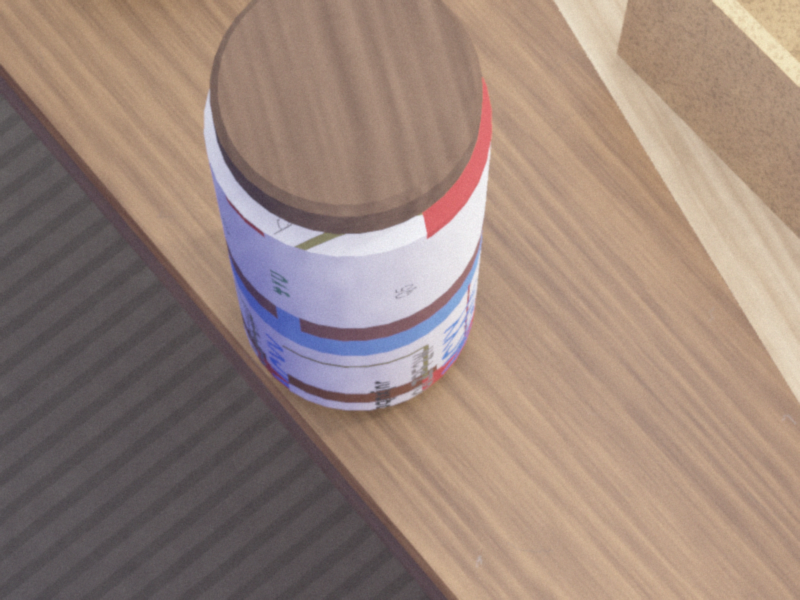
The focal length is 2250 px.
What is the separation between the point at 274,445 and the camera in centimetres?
130.5

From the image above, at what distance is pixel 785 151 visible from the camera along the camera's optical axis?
2.003 ft

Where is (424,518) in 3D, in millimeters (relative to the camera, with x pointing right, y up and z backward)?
(7, -60, -617)

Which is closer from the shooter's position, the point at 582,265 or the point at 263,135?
the point at 263,135

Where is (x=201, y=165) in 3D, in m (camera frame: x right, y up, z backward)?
(-0.057, 0.039, -0.651)

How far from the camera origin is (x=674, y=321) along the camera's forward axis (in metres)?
0.636

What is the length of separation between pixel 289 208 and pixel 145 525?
82.3cm

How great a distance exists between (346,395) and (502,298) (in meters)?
0.059

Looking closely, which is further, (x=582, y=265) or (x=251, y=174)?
(x=582, y=265)

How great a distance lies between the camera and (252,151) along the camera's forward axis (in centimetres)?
49.0

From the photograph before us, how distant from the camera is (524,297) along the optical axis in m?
0.638

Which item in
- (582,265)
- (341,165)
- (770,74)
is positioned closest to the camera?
(341,165)

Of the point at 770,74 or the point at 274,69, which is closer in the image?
the point at 274,69

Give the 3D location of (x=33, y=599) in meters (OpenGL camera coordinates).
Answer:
(-0.208, -0.170, -1.276)

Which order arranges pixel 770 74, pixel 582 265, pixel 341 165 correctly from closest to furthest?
pixel 341 165 → pixel 770 74 → pixel 582 265

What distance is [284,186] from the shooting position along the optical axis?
48.8 cm

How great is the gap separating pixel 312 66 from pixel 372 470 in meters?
0.160

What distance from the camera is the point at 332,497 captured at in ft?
4.250

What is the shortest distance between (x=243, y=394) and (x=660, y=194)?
2.274 ft

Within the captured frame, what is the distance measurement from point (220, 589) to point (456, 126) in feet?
2.689

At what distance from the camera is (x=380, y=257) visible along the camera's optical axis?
507mm

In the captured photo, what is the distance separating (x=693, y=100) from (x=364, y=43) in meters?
0.167

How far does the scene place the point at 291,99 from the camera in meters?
0.494
